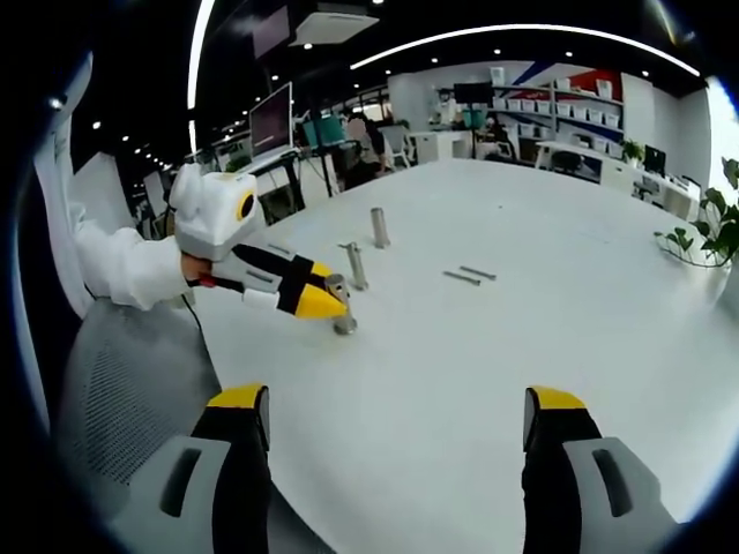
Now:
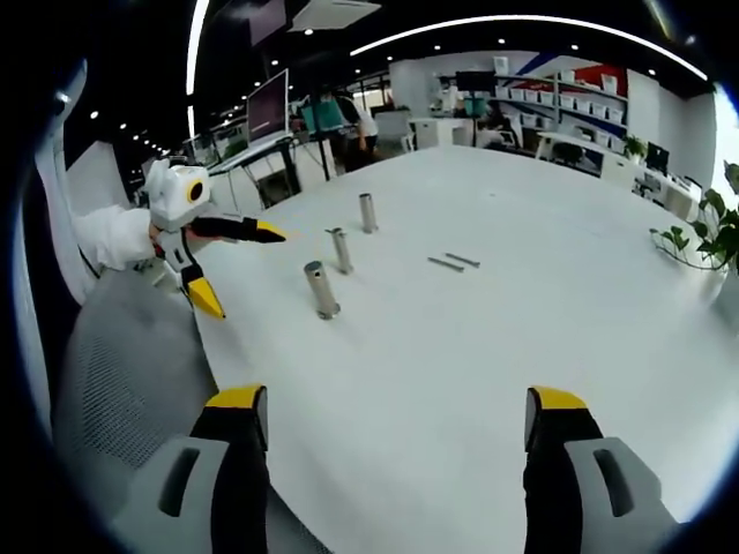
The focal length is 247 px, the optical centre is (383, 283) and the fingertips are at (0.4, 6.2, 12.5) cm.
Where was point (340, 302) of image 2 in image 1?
[356, 318]
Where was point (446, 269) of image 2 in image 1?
[461, 282]
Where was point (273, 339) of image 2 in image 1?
[288, 356]
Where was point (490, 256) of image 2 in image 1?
[501, 268]
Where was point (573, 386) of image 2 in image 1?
[573, 389]
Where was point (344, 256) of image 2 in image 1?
[359, 272]
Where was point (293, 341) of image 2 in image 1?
[310, 357]
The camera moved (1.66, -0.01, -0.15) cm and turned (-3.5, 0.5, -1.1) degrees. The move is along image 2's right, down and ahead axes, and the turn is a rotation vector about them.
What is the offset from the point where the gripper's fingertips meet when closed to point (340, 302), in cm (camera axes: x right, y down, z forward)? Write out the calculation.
Same point in image 1: (356, 318)
Lens distortion: too large to triangulate
Depth ≈ 28.2 cm
Right of the camera ≈ -5.0 cm
Down from the camera ≈ 2.3 cm
Offset = (right, down, depth) − fingertips = (-5.0, 2.3, 28.2) − (0.4, 6.2, 12.5) = (-5.4, -3.9, 15.7) cm
Between the fingers? no
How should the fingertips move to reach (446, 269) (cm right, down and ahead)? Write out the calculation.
Same point in image 1: (461, 282)
Lens distortion: too large to triangulate
Depth ≈ 30.5 cm
Right of the camera = (x − centre x) × depth ÷ focal length = (446 − 383) × 30.5 ÷ 247 = 7.8 cm
Down from the camera = (y − centre y) × depth ÷ focal length = (269 − 283) × 30.5 ÷ 247 = -1.7 cm
Offset = (right, down, depth) − fingertips = (7.8, -1.7, 30.5) − (0.4, 6.2, 12.5) = (7.4, -7.9, 18.0) cm
Between the fingers? no
